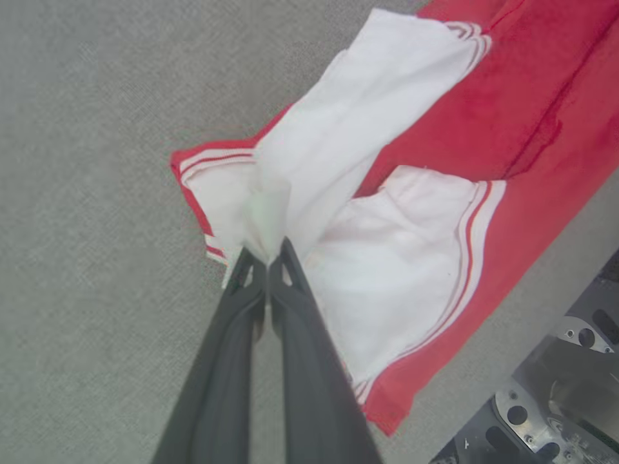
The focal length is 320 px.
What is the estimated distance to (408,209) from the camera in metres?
0.201

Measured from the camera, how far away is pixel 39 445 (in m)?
0.188

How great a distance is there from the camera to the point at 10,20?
8.04 inches

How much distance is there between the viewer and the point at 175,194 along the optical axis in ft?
0.656

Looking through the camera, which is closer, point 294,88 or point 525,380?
point 294,88

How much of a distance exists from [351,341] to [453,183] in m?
0.117

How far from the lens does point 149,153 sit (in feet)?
0.656

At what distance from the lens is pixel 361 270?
0.625 ft

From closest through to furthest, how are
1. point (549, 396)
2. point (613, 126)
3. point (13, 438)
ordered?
point (13, 438)
point (613, 126)
point (549, 396)

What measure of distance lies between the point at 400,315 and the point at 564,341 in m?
0.412

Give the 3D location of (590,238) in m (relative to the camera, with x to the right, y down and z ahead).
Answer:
(0.212, 0.005, 0.247)

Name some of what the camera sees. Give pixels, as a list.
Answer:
- white sleeve (342, 123)

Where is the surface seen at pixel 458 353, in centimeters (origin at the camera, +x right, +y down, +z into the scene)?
(10.4, 8.5, 23.0)

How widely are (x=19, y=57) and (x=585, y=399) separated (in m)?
0.656

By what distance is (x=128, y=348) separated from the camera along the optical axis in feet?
0.637

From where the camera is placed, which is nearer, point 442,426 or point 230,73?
point 230,73

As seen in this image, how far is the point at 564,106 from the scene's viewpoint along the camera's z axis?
229 millimetres

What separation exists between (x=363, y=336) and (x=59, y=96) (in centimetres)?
25.9
